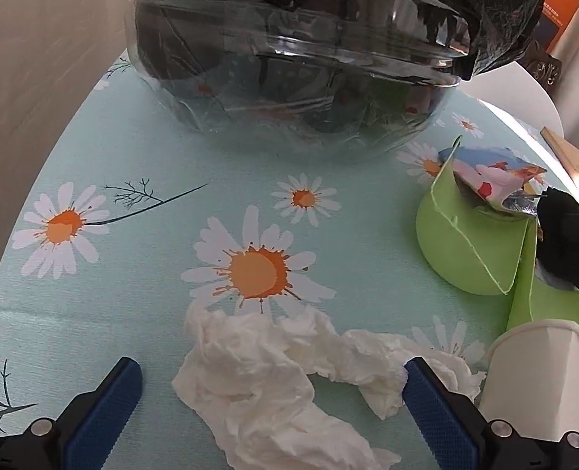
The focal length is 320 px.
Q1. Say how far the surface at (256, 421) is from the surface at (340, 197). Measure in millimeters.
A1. ~127 mm

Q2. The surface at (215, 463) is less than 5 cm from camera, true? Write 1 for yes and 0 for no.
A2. 0

